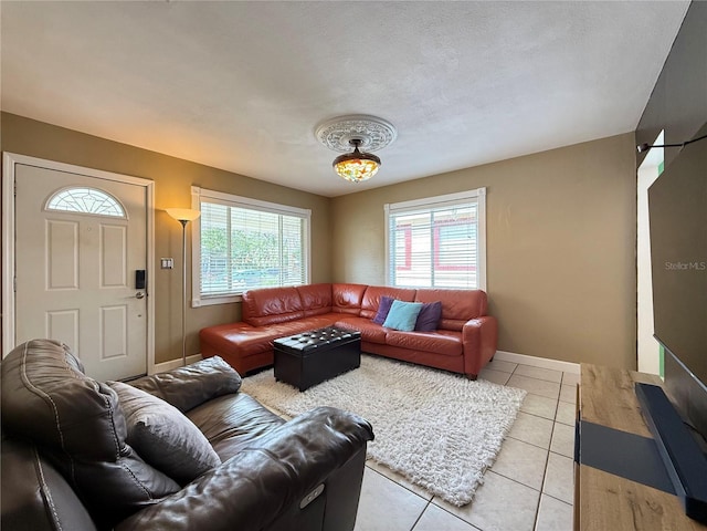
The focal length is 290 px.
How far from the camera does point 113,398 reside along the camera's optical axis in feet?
2.69

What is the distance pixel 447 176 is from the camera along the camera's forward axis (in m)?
4.15

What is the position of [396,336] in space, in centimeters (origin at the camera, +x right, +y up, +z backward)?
(51, -85, -351)

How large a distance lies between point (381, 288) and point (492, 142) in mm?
2415

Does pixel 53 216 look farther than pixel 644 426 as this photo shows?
Yes

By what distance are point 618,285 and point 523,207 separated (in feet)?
4.09

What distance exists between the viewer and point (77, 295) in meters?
2.88

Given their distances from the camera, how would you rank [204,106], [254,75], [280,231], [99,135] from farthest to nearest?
1. [280,231]
2. [99,135]
3. [204,106]
4. [254,75]

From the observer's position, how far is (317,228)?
5.38 meters

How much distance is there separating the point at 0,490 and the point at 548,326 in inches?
160

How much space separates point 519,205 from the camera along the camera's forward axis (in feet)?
11.7

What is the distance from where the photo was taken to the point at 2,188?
8.15ft

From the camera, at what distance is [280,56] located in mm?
1835

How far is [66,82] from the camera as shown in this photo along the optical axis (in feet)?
6.82

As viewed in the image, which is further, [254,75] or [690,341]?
[254,75]

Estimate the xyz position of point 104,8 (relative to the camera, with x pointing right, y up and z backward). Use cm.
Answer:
(-126, 130, -149)

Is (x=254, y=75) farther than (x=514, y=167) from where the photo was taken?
No

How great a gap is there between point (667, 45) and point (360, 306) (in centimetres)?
396

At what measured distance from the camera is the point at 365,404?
8.37 feet

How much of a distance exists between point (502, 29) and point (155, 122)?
2804mm

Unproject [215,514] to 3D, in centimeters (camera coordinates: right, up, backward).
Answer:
(-36, -65, -76)

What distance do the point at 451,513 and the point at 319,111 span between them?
9.30ft

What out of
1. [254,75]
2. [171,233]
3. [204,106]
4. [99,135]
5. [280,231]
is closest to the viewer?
[254,75]
